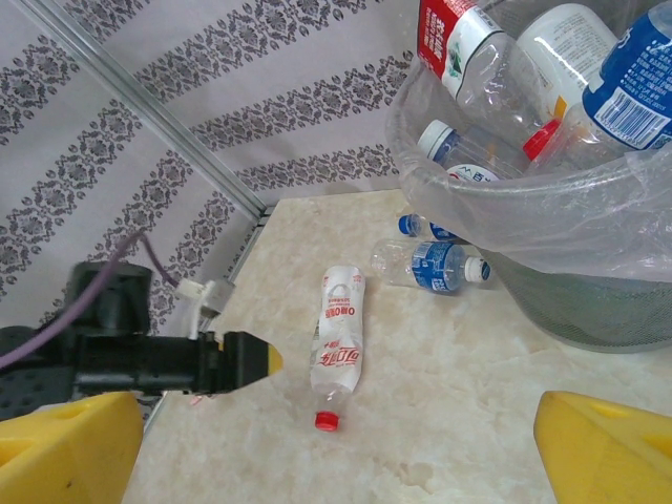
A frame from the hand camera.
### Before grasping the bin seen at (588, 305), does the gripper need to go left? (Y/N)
N

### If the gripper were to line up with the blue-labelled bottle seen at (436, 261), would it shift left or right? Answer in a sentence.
In the photo, the blue-labelled bottle seen at (436, 261) is found to the right of the gripper.

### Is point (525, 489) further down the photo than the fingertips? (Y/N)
Y.

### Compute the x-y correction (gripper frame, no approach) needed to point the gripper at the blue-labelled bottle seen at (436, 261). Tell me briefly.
Move the gripper 12.7cm to the right and 16.1cm down.

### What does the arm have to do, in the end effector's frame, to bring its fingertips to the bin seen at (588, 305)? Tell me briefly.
Go 21.2cm to the right, 11.4cm down and 22.2cm forward.

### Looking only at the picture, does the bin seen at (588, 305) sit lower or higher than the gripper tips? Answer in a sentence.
The bin seen at (588, 305) is higher in the picture.

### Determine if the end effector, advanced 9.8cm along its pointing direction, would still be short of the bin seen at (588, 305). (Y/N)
Y

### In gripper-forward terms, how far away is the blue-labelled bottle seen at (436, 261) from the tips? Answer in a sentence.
Along the gripper's pointing direction, the blue-labelled bottle seen at (436, 261) lies ahead of the fingertips by 39.8cm.

